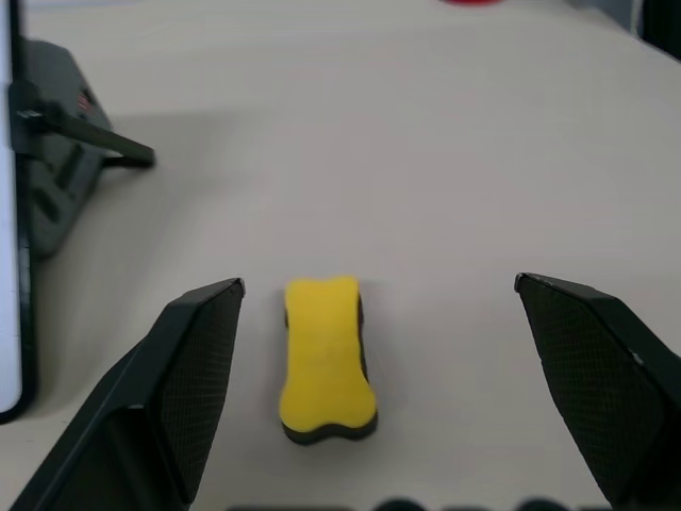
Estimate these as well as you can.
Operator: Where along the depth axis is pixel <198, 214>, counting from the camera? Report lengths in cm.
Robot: From the lens, pixel <198, 214> is about 25.1 centimeters away.
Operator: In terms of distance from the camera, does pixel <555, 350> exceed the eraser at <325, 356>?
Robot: no
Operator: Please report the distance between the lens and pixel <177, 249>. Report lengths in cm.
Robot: The camera sees pixel <177, 249> at a depth of 23.3 centimeters.
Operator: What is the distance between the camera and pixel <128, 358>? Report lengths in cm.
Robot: The camera is separated from pixel <128, 358> by 6.5 centimeters.
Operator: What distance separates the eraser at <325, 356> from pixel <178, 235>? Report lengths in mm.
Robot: Taking depth into account, the eraser at <325, 356> and pixel <178, 235> are 123 millimeters apart.
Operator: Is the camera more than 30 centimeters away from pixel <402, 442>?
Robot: no
